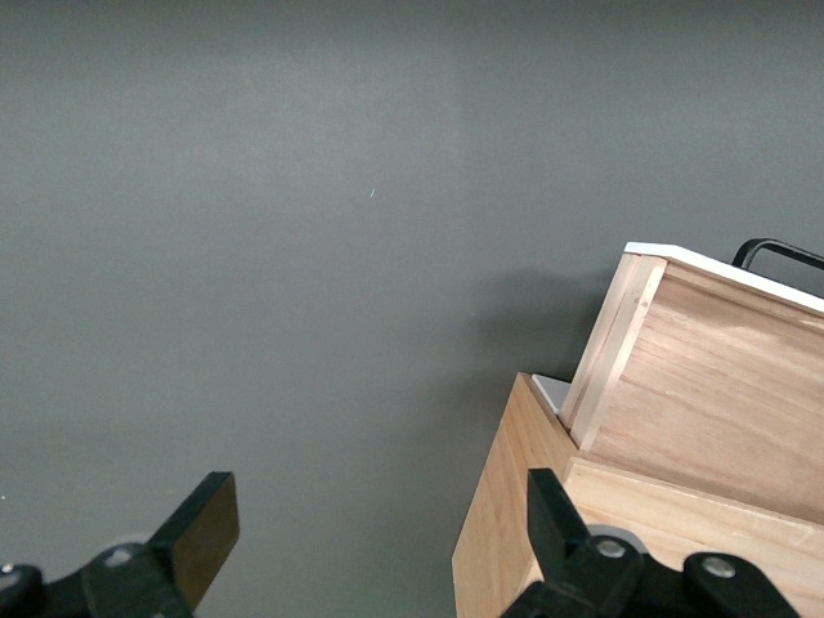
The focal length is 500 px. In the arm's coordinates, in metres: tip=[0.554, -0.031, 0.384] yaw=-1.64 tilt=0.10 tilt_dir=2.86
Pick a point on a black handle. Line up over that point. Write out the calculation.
Black handle: pixel (744, 256)
Where the gripper would land: (413, 305)
Error right in the picture ~ 0.262 m
Error up in the picture ~ 0.059 m
Picture right, in the arm's axes = (cos(yaw), sin(yaw)) = (cos(-1.64), sin(-1.64)) = (-0.069, -0.998)
Picture up, in the arm's axes = (-sin(yaw), cos(yaw)) = (0.998, -0.069)
Move = error right * picture right + error up * picture up = 0.262 * (-0.069, -0.998) + 0.059 * (0.998, -0.069) = (0.041, -0.266) m
Target = tip + move = (0.554, -0.031) + (0.041, -0.266) = (0.595, -0.297) m
Distance to move = sqrt(0.041**2 + (-0.266)**2) = 0.269 m
Lined up before moving (within 0.02 m)? 0.269 >= 0.02, so no
